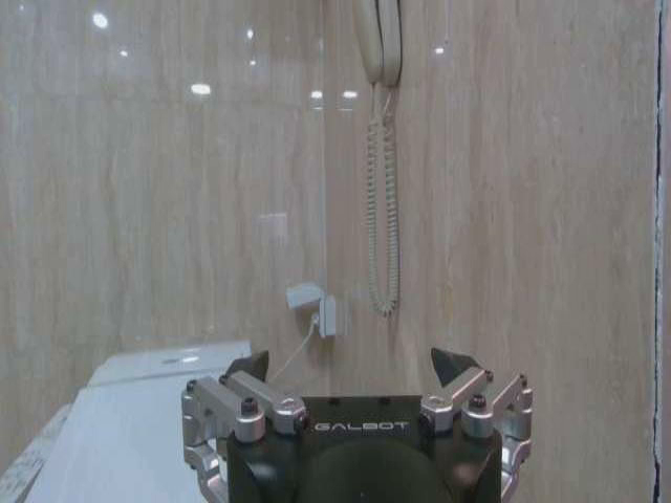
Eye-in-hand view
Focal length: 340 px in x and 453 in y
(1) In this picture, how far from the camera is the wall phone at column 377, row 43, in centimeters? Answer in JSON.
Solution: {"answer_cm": 52.2}
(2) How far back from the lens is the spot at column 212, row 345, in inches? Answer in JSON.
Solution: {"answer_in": 42.0}
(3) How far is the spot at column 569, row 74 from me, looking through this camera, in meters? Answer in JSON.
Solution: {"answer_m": 0.234}
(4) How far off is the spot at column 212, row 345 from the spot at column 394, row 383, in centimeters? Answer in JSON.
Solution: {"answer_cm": 71.7}
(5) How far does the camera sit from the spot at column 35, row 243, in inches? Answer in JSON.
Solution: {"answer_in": 38.2}
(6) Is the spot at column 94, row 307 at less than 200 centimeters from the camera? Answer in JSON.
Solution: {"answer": true}
